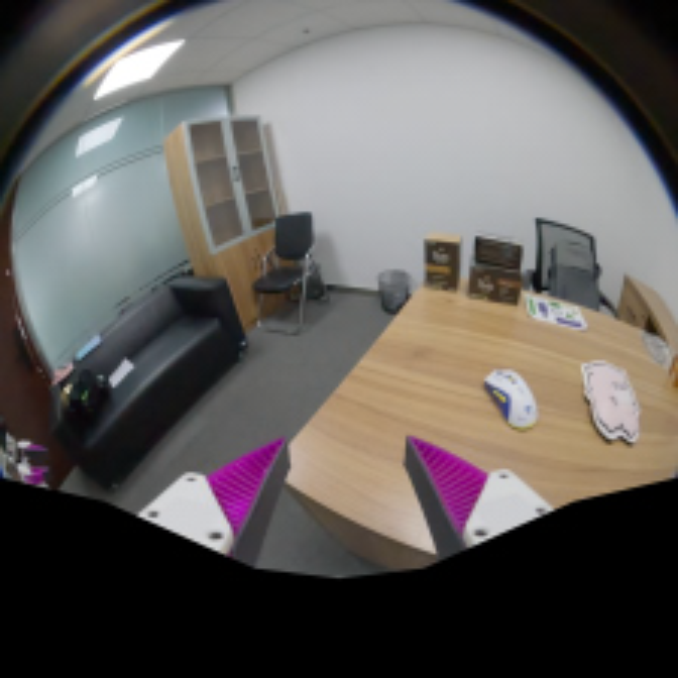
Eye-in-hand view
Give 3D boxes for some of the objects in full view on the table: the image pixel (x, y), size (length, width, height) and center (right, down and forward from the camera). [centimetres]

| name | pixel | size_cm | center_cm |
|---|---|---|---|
| white computer mouse | [516, 401] | [10.7, 5.9, 3.6] | [27.3, 9.6, 34.5] |

